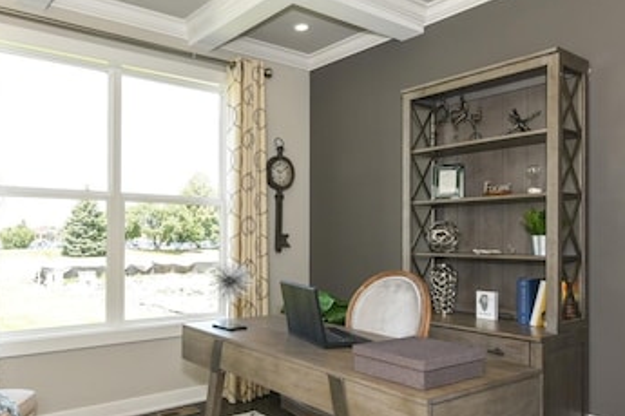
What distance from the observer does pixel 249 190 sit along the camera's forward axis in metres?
4.13

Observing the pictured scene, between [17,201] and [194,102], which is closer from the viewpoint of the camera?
[17,201]

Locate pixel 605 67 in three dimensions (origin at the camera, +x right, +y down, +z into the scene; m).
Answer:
(1.51, -0.73, 3.11)

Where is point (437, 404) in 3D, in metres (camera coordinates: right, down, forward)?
(0.35, 0.57, 1.56)

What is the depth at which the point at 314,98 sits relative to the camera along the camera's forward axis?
15.6ft

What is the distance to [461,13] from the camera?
3.73 m

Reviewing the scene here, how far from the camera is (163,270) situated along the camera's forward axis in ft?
12.5

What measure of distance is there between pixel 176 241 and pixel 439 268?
74.3 inches

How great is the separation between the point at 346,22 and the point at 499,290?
201 cm

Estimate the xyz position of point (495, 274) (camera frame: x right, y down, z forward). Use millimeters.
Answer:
(1105, 421, 3468)

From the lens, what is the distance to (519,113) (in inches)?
135

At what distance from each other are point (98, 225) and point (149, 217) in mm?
396

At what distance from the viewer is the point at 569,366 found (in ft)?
9.58

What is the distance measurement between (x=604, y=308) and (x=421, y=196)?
4.12 feet

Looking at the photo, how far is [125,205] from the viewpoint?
3.61 metres

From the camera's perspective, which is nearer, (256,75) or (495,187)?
(495,187)

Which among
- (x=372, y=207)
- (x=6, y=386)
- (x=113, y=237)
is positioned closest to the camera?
(x=6, y=386)

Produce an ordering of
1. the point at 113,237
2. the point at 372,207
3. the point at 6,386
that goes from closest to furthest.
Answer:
the point at 6,386 → the point at 113,237 → the point at 372,207

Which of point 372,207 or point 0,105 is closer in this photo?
point 0,105

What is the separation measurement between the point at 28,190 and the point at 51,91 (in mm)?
702

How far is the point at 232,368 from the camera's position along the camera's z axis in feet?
7.71

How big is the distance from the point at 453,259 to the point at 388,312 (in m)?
1.07

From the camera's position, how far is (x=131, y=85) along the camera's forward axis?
146 inches
